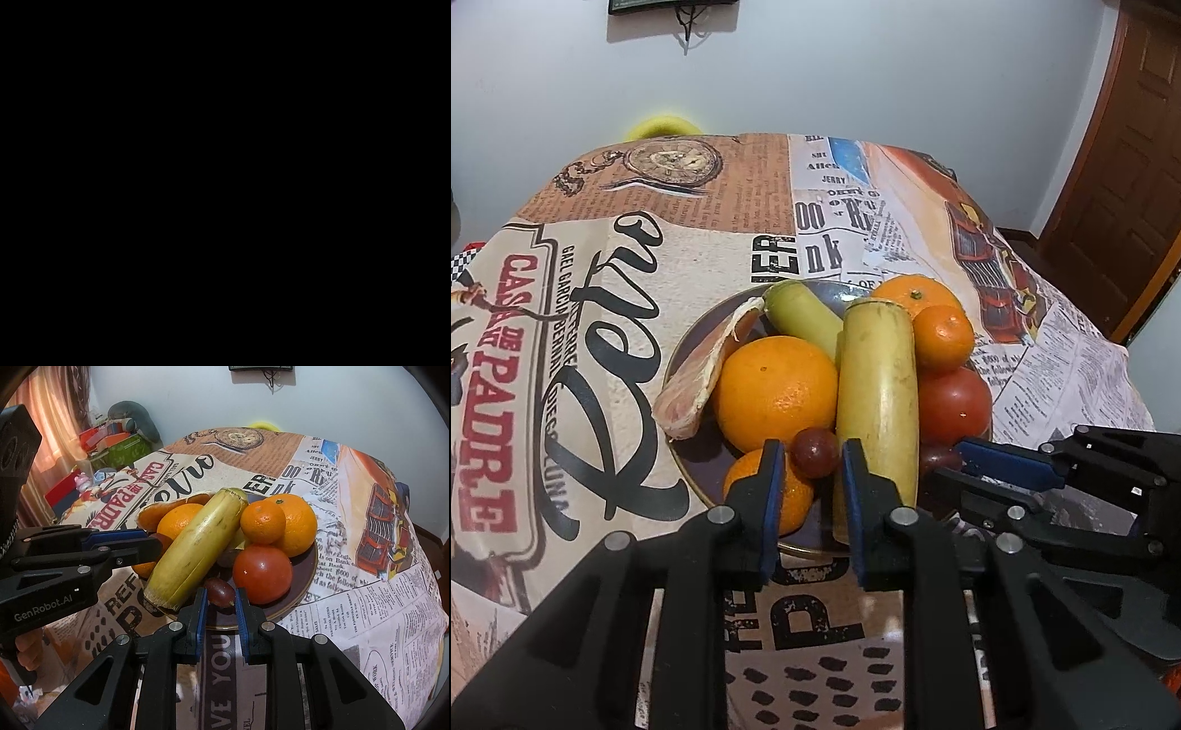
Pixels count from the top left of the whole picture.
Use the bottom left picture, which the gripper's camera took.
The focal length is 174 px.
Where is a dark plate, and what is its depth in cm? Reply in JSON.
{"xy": [306, 587], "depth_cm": 12.9}
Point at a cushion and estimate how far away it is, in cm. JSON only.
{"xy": [145, 423], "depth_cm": 103.8}
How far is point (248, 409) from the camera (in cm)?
86.1
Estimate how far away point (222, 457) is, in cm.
34.0
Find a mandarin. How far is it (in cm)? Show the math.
Pixel: (262, 521)
Opposite edges: (240, 525), (286, 519)
Span in the image = sqrt((286 - 240)**2 + (525 - 519)**2) = 46 px
Actual span ~ 3.4 cm
Distance = focal length * actual span / span in the image = 174 * 3.4 / 46 = 12.9 cm
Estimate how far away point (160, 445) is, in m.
1.29
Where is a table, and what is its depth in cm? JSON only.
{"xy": [364, 590], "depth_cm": 12.9}
